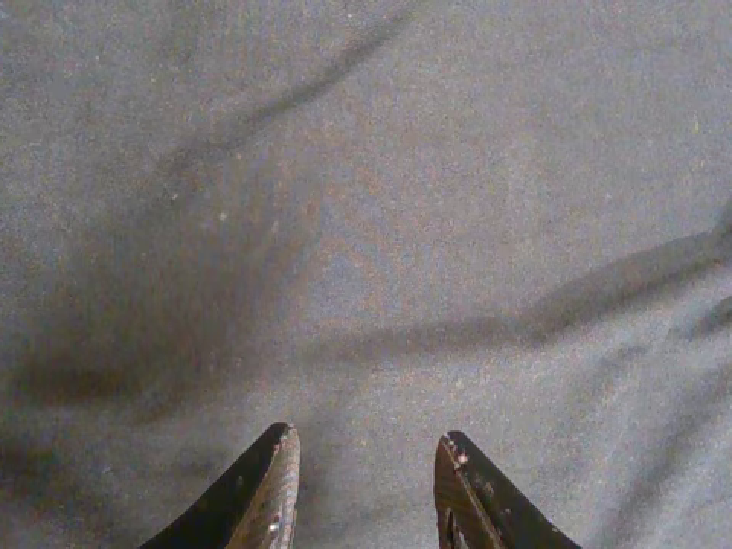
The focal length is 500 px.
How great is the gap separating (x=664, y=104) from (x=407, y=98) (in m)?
0.113

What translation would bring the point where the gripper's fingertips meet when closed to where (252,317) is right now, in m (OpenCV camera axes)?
(-0.035, -0.020, 0.059)

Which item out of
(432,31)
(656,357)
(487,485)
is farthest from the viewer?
(656,357)

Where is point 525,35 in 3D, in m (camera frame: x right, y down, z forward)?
(0.060, -0.090, 0.185)

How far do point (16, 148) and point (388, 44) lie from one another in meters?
0.119

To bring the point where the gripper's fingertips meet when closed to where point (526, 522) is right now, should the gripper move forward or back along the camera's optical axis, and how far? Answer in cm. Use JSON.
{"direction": "back", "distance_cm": 3.6}

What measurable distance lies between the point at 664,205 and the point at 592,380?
7.8cm

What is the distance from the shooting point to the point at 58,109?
0.142 m

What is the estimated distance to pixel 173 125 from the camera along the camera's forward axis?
0.150m

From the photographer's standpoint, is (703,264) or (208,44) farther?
(703,264)

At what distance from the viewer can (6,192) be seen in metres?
0.138

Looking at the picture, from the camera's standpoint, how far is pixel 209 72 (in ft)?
0.505

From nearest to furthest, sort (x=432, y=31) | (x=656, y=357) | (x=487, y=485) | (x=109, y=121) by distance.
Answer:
(x=487, y=485) → (x=109, y=121) → (x=432, y=31) → (x=656, y=357)

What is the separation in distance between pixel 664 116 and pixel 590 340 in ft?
0.324

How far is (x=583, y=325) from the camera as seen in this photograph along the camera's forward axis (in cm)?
18.6

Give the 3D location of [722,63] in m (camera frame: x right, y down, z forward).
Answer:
(0.155, -0.092, 0.211)

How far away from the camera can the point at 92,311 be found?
0.468 feet

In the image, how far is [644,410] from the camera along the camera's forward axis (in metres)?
0.193

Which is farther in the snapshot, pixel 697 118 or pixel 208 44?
pixel 697 118

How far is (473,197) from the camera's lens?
0.176 metres

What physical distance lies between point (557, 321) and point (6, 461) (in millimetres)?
180

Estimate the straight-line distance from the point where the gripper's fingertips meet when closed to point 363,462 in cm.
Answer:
7.3

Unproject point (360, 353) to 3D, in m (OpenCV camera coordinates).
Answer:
(-0.002, 0.026, 0.163)

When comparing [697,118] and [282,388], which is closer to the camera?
[282,388]

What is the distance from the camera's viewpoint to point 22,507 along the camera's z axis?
0.136 meters

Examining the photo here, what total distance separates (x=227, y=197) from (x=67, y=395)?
0.073 m

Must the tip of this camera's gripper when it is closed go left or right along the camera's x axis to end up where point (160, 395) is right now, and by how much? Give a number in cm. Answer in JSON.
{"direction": "left", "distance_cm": 6.1}
